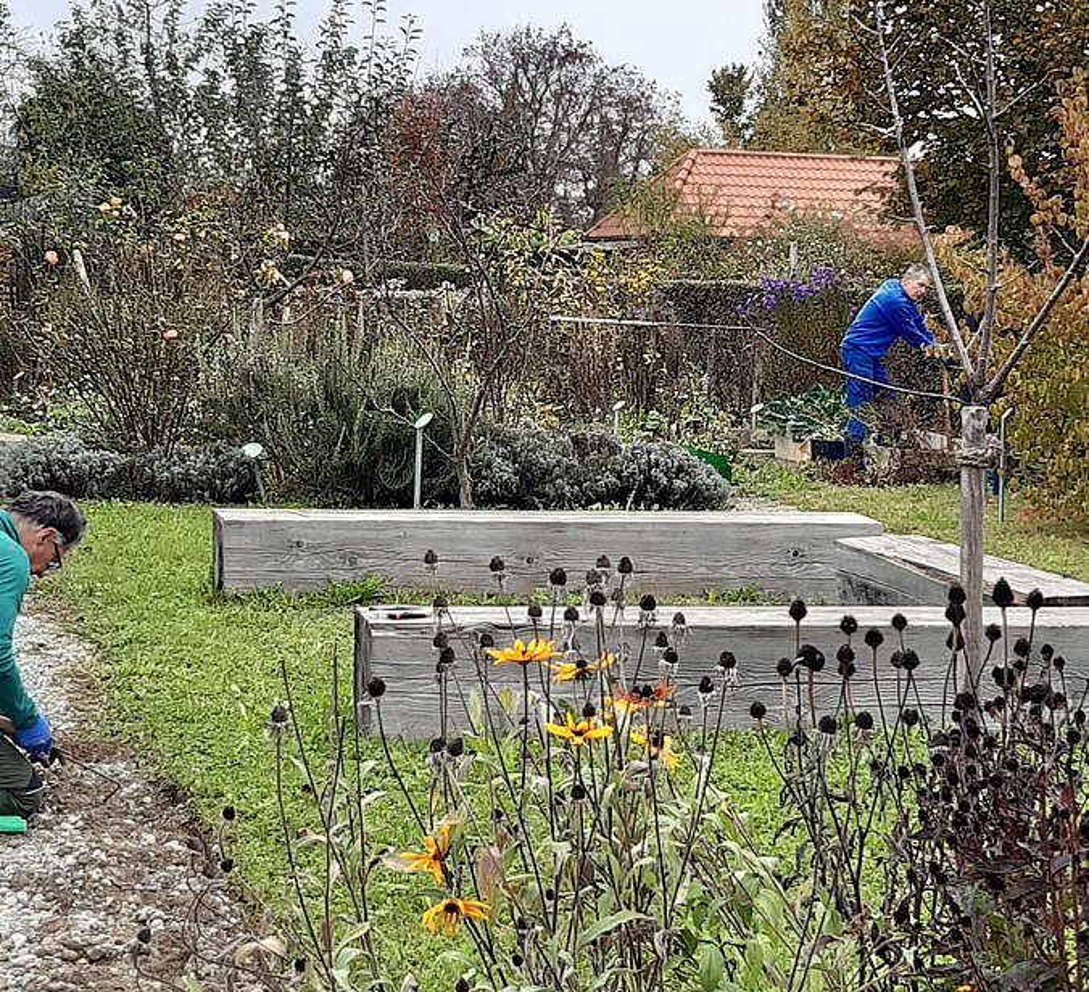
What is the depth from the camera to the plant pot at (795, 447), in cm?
1235.9
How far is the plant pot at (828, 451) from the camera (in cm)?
1204.7
